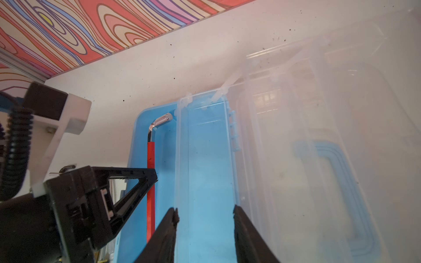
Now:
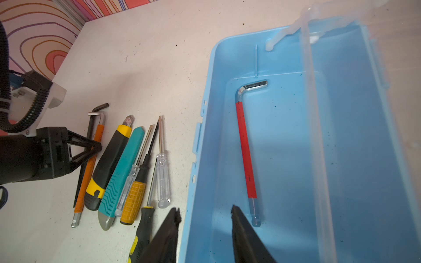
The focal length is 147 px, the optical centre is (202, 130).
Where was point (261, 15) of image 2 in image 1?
[187, 70]
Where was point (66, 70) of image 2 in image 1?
hidden
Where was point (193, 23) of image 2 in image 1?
[136, 78]
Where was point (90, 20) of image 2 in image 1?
[50, 76]
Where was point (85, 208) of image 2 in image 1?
out of view
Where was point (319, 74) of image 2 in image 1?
[225, 122]
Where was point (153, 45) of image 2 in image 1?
[105, 101]
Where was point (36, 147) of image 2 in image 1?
moved
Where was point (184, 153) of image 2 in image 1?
hidden
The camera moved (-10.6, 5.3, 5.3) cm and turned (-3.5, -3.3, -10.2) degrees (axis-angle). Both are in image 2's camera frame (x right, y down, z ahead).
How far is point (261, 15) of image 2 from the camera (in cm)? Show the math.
Same point in image 1: (187, 70)
Lens distortion: small, but non-square pixels can throw off triangulation
Estimated depth ≈ 28.7 cm
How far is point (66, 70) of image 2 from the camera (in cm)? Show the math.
Same point in image 1: hidden, so can't triangulate
Estimated depth ≈ 47.9 cm
